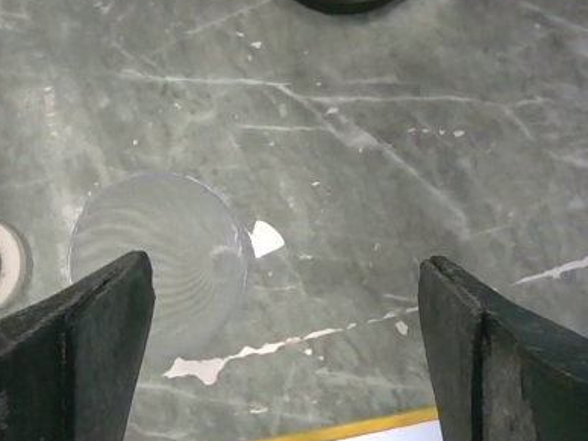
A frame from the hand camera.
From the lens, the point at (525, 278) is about 14.7 inches away.
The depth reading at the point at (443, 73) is 15.0 inches.
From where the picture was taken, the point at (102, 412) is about 4.4 inches away.
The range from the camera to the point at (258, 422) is 14.8 inches.
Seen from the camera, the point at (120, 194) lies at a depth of 15.3 inches.
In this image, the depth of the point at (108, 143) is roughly 15.4 inches.
